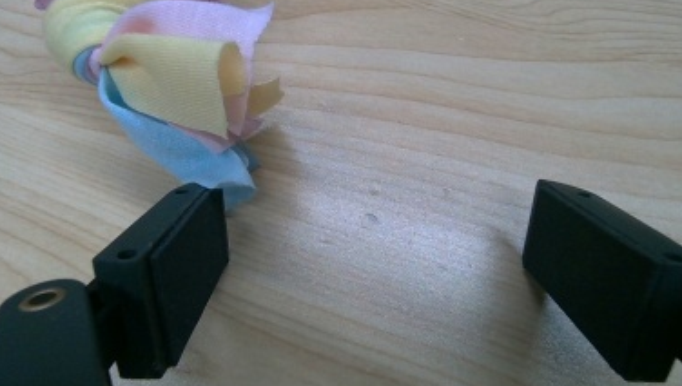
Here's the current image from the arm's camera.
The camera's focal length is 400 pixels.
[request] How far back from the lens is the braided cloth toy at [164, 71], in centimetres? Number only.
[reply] 8
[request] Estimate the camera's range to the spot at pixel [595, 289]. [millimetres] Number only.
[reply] 70
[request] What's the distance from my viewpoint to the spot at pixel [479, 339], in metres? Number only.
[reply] 0.09
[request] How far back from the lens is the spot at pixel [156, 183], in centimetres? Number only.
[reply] 11
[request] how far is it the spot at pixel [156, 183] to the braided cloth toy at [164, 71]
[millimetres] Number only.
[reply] 44
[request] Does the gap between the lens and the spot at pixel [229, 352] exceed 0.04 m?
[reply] Yes
